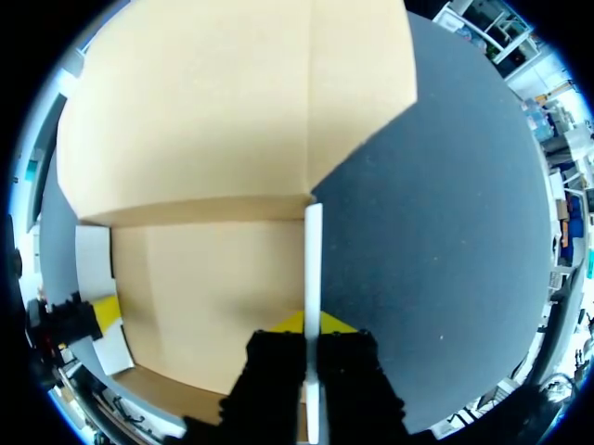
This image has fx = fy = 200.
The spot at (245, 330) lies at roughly 4.3 in from the camera.
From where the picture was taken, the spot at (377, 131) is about 4.6 in away.
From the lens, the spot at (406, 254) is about 4.6 in away.
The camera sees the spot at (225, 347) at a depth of 4.2 in.
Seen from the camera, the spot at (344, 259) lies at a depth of 4.5 in.
